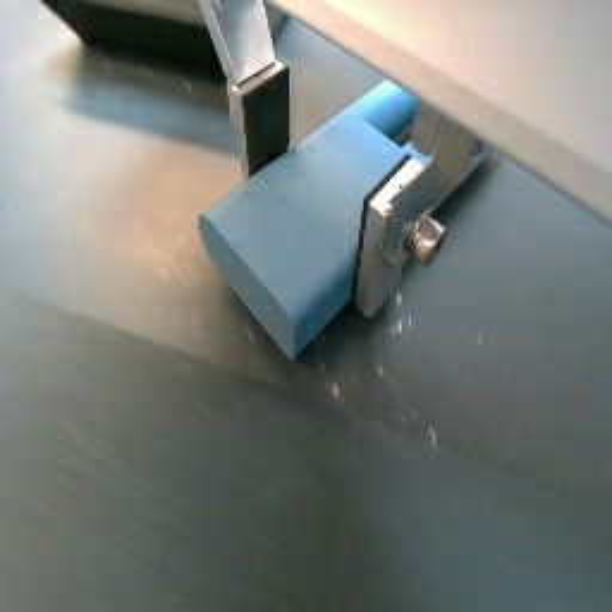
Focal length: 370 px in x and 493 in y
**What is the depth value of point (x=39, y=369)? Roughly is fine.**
13 cm

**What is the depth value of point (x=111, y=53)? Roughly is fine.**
23 cm

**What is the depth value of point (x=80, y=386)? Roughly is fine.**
13 cm

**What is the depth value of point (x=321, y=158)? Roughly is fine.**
15 cm

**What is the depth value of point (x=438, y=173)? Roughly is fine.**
11 cm

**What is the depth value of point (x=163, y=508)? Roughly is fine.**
11 cm

